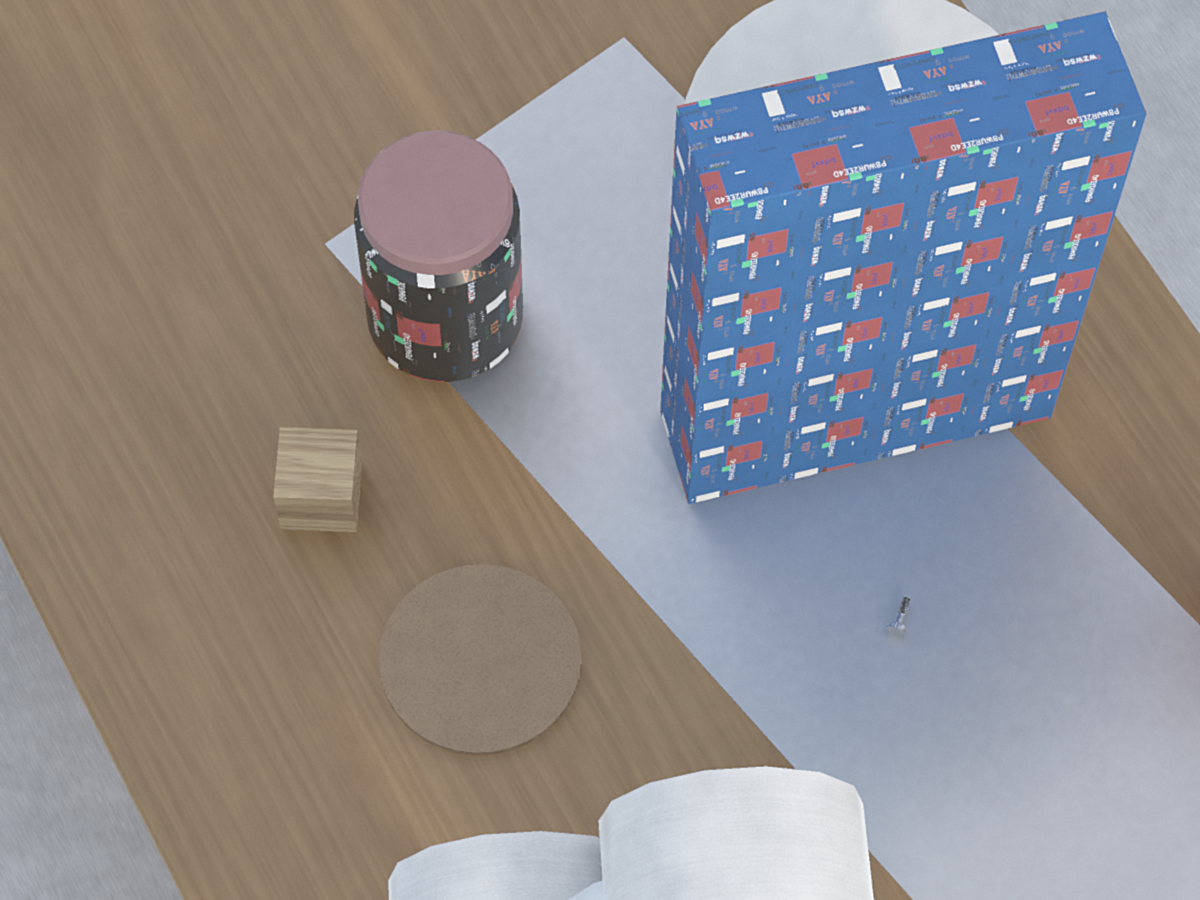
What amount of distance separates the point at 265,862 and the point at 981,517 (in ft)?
1.309

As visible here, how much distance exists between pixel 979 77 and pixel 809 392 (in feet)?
0.699

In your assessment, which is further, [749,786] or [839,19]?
[839,19]

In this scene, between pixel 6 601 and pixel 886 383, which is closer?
pixel 886 383

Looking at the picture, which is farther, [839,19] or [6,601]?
[6,601]

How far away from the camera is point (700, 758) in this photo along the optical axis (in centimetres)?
148.0

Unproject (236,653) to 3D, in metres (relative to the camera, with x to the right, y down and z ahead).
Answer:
(-0.180, 0.101, 1.503)

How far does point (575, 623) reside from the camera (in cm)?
151.1

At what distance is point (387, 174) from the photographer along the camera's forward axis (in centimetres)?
147.6

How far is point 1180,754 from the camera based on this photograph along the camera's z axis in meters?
1.482

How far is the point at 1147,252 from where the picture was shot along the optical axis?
2.665 meters

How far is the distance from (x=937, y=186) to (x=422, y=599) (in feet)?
1.195

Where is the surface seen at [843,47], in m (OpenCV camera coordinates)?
(0.133, -0.220, 1.651)

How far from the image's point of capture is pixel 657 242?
1.606 m

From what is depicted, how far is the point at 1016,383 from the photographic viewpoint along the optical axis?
151.1 centimetres

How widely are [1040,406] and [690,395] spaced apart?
0.206m

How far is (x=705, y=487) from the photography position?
1.525 m
